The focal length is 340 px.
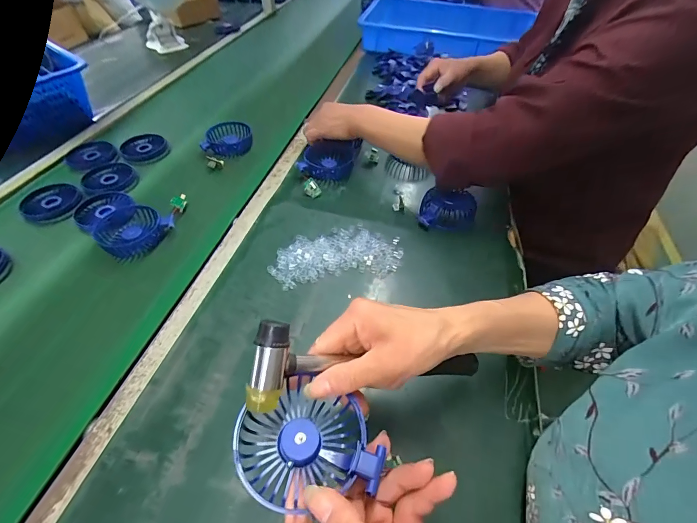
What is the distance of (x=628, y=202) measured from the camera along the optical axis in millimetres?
569

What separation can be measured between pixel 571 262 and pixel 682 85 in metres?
0.336

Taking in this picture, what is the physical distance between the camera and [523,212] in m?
0.574

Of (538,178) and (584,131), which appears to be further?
(538,178)

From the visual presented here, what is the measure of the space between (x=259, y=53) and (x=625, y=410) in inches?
65.28

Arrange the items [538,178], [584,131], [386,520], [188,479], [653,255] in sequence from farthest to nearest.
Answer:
1. [653,255]
2. [538,178]
3. [584,131]
4. [188,479]
5. [386,520]

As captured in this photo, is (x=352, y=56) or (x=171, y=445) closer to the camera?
(x=171, y=445)

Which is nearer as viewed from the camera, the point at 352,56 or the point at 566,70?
the point at 566,70

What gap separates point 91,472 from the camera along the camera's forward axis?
1.013 ft

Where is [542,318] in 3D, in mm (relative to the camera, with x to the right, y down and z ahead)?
(171, 50, 298)

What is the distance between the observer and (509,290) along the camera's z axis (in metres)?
0.465

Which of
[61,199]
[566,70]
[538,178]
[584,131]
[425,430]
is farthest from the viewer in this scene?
[61,199]

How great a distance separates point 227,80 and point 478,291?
57.49 inches

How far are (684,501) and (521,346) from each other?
140 millimetres

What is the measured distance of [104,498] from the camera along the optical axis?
0.298m

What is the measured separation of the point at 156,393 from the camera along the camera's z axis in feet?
1.163

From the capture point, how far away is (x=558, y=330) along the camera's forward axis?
303 millimetres

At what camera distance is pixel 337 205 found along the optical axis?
0.567 metres

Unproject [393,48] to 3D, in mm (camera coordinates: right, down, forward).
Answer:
(133, -629, 999)

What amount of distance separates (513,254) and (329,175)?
1.081 feet

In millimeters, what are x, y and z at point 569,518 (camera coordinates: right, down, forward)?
(148, 172, 226)

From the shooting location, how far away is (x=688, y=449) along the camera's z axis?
0.635 feet

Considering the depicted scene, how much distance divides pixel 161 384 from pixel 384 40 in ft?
3.456
